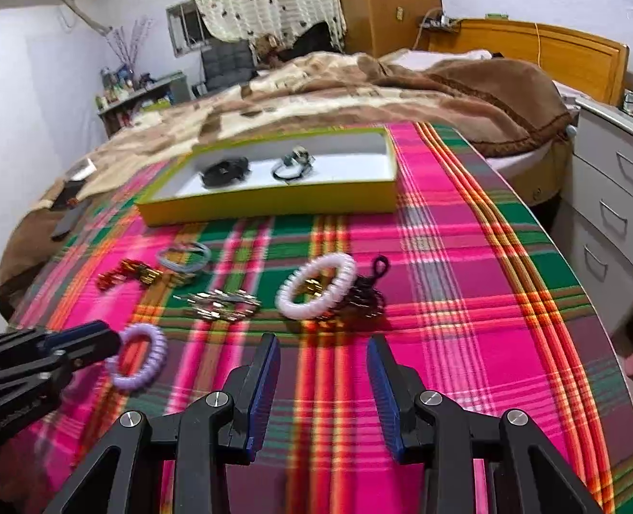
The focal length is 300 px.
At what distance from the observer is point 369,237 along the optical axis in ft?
0.758

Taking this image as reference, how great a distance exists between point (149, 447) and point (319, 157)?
0.358 metres

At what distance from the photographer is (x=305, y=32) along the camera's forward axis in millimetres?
2058

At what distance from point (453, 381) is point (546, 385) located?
0.195 feet

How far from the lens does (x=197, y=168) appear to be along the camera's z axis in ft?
1.324

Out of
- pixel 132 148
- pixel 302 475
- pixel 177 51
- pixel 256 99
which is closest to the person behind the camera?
pixel 302 475

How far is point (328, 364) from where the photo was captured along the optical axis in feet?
0.508

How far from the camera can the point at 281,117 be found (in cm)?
75.0

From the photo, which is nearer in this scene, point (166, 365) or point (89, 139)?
point (166, 365)

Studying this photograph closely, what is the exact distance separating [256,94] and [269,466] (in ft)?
4.349

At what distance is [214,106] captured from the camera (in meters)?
1.044

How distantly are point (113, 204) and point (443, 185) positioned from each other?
1.553 ft

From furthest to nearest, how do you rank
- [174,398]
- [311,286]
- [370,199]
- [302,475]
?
[370,199] → [311,286] → [174,398] → [302,475]

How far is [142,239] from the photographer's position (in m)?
0.290

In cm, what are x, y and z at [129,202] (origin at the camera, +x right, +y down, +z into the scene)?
(-28.5, -8.6, 38.1)

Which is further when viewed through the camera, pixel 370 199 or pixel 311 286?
pixel 370 199

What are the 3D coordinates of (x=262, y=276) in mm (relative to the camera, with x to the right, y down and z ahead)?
(-40, 14, 215)

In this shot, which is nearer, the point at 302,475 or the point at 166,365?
the point at 302,475

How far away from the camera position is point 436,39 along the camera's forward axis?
147.5cm

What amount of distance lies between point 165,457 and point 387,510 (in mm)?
95

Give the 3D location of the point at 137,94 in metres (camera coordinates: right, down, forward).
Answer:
(-1.491, -1.372, 1.850)

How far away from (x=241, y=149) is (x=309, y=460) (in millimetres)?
380

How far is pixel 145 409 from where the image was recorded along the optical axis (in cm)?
14.0
